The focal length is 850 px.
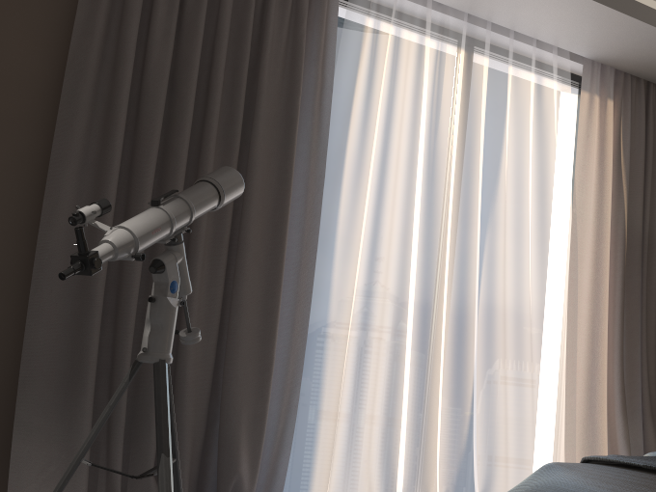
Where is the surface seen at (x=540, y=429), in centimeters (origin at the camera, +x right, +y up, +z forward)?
(106, -93, 418)

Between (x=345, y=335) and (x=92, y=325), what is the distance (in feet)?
3.40

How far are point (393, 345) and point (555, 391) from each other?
3.25 ft

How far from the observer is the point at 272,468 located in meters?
3.41

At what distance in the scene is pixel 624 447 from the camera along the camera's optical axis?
13.6 feet

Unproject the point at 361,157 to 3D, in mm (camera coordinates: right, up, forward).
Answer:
(148, 391, 3774)

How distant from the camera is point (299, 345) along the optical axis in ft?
11.5

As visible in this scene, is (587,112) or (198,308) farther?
(587,112)

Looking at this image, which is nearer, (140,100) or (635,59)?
(140,100)

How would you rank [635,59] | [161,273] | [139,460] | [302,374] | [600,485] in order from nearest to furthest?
[600,485], [161,273], [139,460], [302,374], [635,59]

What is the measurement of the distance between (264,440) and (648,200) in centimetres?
249

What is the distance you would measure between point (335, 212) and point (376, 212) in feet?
0.69

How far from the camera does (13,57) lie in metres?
3.27

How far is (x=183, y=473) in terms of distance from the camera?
316 centimetres

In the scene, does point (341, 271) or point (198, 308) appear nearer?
point (198, 308)

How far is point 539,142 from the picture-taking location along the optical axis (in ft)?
14.1

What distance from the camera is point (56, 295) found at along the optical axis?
3.17 m

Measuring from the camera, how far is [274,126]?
355 cm

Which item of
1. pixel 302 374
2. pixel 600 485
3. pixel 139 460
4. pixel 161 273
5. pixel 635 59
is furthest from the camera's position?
pixel 635 59

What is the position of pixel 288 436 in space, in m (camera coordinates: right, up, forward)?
(-0.15, -0.75, 3.46)

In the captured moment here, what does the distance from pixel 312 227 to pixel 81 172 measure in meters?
0.90

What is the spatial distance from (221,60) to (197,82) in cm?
14

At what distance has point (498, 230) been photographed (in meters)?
4.08
